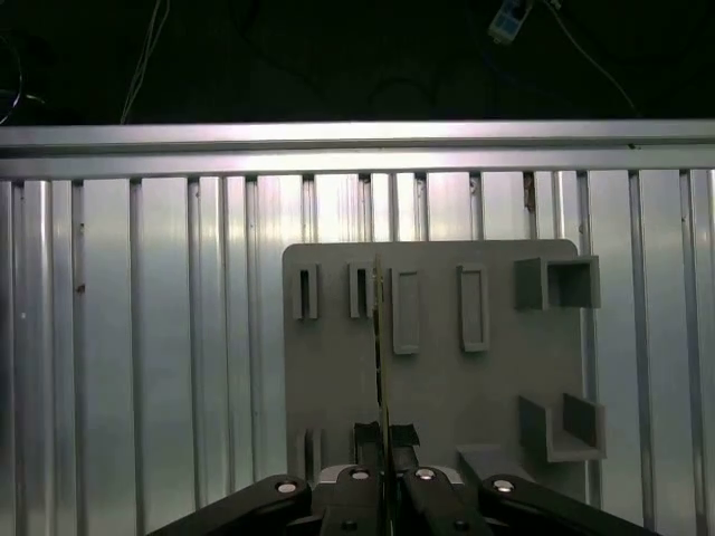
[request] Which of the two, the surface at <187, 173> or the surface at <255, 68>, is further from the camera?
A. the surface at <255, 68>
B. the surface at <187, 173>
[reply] A.
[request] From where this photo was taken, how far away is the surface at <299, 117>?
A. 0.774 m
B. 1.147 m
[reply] B.
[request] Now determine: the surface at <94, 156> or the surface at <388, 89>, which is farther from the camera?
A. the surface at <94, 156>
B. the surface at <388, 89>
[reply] B.
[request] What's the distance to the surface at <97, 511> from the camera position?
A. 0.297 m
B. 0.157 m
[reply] A.
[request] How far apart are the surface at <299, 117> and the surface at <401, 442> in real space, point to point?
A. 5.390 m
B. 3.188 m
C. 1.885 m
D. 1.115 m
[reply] D.
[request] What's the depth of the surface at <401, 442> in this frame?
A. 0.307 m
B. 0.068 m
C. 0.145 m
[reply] C.
